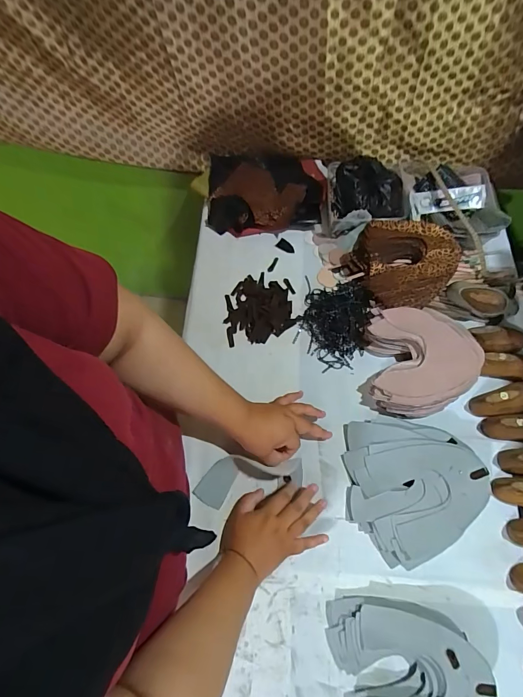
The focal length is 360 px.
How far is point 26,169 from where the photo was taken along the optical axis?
44.30 inches

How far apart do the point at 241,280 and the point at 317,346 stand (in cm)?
20.7

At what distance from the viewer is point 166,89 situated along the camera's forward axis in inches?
30.46

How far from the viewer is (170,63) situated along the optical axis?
71.5 centimetres

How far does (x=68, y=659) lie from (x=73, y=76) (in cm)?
103.2

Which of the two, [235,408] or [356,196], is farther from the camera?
[356,196]

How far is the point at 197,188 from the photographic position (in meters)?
0.86

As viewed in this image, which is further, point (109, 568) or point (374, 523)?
point (374, 523)

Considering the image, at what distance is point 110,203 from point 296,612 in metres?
1.24

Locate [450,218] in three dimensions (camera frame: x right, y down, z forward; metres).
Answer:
(0.414, -0.284, 0.789)

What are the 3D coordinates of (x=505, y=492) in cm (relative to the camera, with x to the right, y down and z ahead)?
(39.3, 23.2, 58.0)

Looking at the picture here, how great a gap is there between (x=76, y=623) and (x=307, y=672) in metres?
0.46

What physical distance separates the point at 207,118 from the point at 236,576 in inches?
35.52

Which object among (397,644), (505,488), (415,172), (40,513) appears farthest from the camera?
(415,172)

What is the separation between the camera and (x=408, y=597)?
53.8cm

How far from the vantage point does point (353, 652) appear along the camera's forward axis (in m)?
0.51

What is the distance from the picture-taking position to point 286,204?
2.577 ft

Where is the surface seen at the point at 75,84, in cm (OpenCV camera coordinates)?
(-42.3, -60.0, 81.7)

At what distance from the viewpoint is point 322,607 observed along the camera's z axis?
0.53 meters

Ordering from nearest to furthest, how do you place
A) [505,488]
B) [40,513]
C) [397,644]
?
[40,513] → [397,644] → [505,488]

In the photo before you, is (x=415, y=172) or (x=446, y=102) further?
(x=415, y=172)

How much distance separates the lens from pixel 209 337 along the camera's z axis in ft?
2.30

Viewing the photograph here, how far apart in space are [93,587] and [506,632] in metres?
0.61
